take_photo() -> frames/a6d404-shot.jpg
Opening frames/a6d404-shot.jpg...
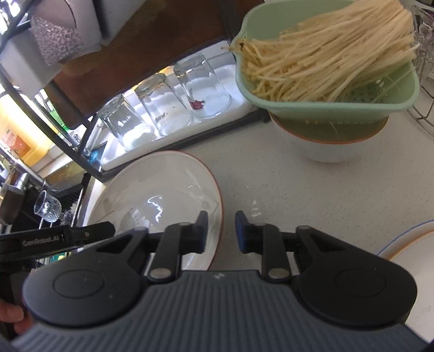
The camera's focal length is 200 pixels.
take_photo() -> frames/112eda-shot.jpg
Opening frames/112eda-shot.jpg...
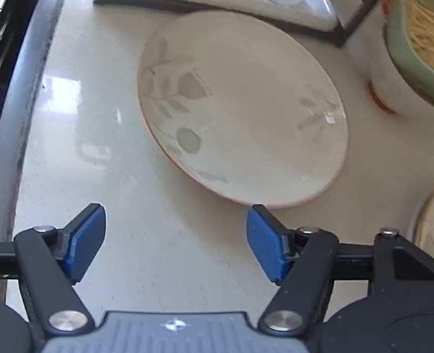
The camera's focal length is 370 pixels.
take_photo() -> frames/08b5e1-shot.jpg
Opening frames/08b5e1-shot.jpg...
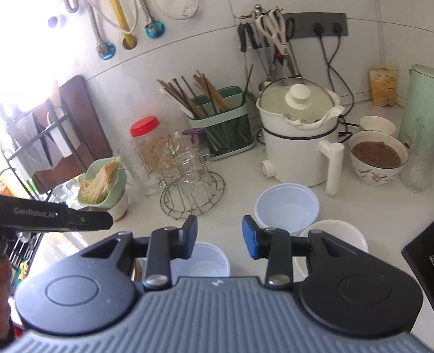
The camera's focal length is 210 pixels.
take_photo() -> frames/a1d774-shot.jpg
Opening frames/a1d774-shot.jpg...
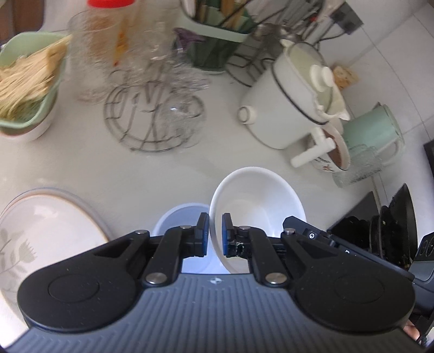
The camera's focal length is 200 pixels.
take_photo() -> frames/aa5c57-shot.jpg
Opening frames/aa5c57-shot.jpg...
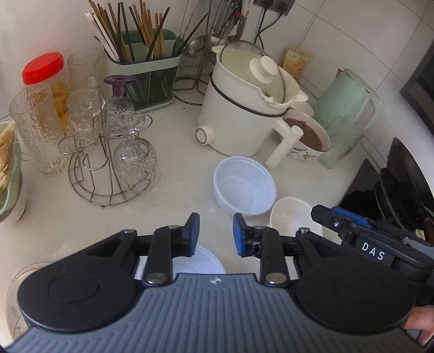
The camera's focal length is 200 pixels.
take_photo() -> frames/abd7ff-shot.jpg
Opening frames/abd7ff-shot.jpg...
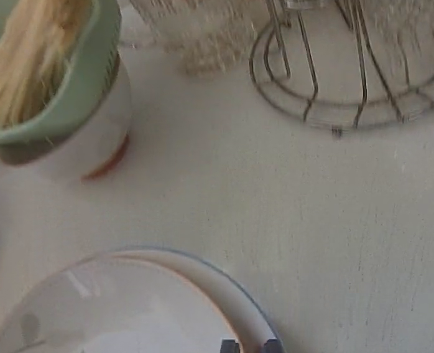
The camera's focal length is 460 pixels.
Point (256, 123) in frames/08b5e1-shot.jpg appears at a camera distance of 671 mm.
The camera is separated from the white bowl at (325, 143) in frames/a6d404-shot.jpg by 126 mm.
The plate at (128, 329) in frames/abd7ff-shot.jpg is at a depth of 248 mm.
